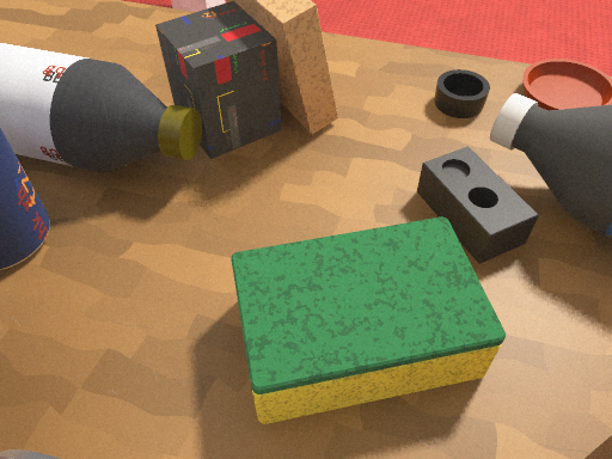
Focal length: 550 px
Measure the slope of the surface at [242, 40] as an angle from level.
0 degrees.
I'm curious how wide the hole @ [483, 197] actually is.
0.6 inches.
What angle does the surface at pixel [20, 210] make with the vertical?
0 degrees.
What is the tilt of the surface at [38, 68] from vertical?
82 degrees.
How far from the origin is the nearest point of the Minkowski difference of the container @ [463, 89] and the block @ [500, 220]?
2.2 inches.
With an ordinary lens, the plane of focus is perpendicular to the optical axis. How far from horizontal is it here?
40 degrees.
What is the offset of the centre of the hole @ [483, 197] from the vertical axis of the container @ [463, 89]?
4.5 inches.
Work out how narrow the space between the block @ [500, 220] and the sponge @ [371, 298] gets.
0.8 inches.
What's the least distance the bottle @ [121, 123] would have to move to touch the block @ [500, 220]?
5.2 inches.
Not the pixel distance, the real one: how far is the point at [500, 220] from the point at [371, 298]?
3.6 inches.
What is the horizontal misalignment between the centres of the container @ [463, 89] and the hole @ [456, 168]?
3.7 inches.
